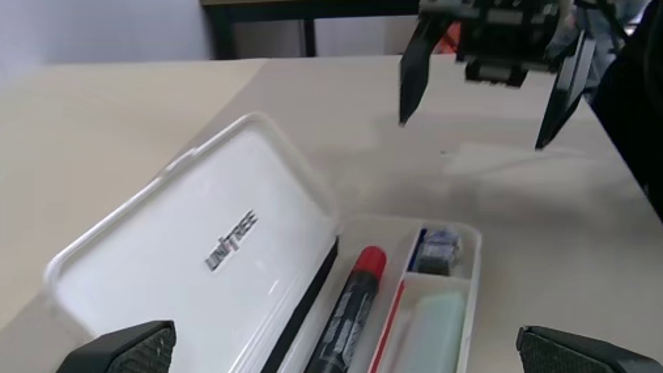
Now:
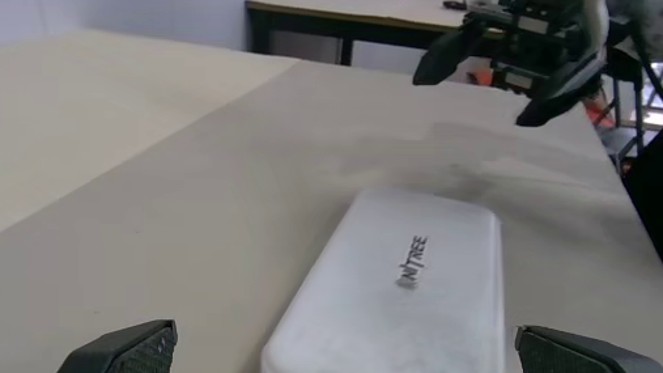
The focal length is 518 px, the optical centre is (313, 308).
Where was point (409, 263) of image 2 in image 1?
moved
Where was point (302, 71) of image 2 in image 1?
[271, 72]
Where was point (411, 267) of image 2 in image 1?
moved
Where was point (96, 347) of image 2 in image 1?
on the gripper
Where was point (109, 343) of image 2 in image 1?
on the gripper
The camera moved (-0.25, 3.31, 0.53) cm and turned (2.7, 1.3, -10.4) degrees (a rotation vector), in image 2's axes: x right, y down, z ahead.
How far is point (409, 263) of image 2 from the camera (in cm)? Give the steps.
Match in image 1: it moved, so can't triangulate
Depth by eye ~ 24.4 cm
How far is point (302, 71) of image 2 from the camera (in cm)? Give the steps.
Match in image 1: (271, 72)
Lens distortion: small
Corrected for the turn = (271, 72) rotated by (-2.7, -1.3, 10.4) degrees = (301, 96)
Parallax in y = 96 - 71 = 25 px
Pixels from centre = 96 - 308 = -212 px
Depth = (focal length * move down - pixels from centre * move ahead) / parallax = (518 * 3.31 - (-212) * 0.53) / 25 = (1714.58 - (-112.36)) / 25 = 1826.94 / 25 = 73.1 cm
